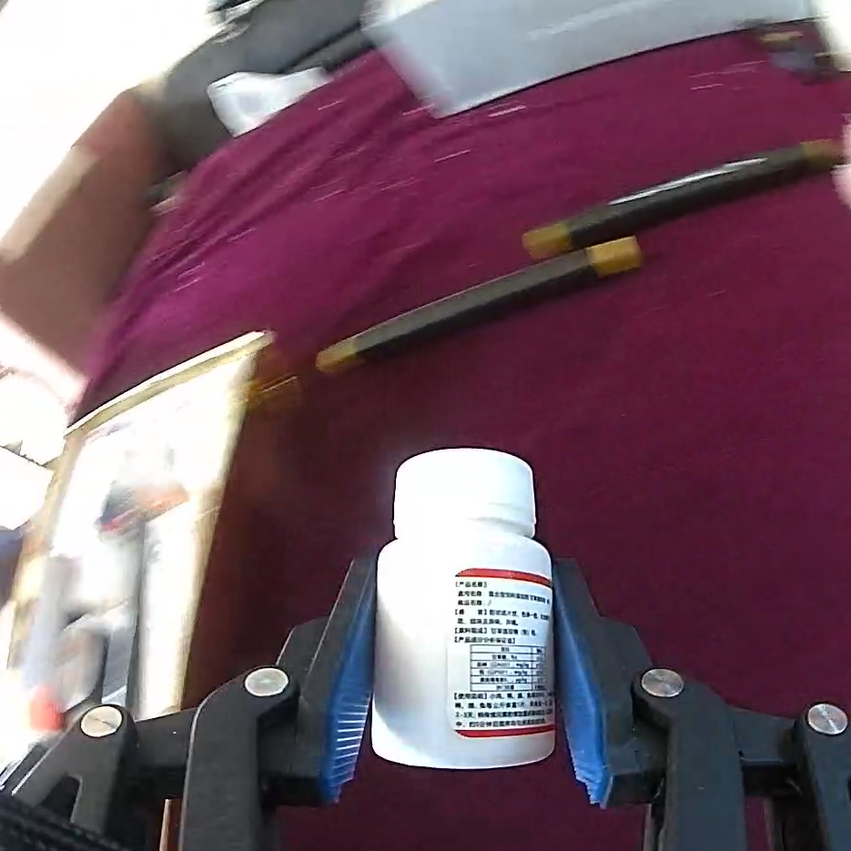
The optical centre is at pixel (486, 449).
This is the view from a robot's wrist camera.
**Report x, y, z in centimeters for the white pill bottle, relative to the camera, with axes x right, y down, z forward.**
(0.1, 2.7, 9.5)

